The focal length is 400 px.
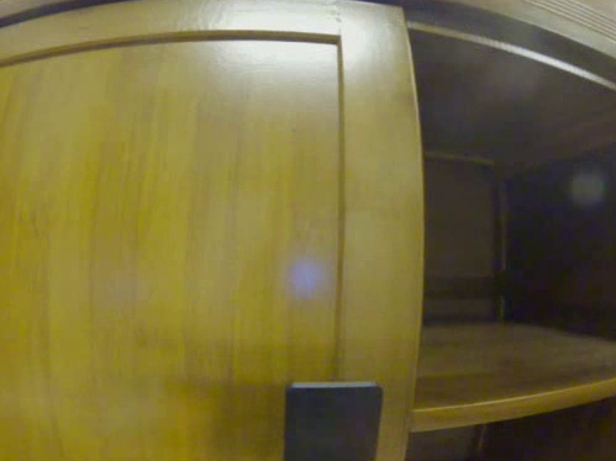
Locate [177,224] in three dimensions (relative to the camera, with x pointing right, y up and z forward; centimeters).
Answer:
(-5.5, 0.4, 16.0)

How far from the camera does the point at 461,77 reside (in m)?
0.270

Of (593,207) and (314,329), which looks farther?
(593,207)

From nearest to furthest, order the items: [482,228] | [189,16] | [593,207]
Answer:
[189,16], [593,207], [482,228]

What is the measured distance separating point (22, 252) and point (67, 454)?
117 mm

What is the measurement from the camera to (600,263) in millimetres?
365

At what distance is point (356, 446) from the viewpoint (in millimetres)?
120

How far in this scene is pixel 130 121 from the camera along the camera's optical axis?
164 mm

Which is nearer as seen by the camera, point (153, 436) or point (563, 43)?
point (153, 436)

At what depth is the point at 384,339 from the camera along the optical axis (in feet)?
0.536

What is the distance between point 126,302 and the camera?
153mm

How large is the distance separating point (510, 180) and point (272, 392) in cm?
56.9

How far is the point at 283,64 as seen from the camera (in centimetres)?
17.9

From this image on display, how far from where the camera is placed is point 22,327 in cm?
14.4

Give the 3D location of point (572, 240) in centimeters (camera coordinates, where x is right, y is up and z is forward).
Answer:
(33.5, -0.3, 42.1)

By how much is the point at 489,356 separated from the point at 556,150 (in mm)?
312

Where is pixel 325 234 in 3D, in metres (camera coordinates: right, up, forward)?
(0.007, -0.002, 0.167)

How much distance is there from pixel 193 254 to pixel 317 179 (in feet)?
0.212

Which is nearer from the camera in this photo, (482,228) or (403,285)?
(403,285)

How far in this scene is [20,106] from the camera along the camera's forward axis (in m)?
0.157

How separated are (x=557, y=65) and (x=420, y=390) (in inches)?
10.47

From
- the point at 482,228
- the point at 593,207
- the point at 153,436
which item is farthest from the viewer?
the point at 482,228

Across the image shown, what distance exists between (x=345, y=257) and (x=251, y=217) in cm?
4.4
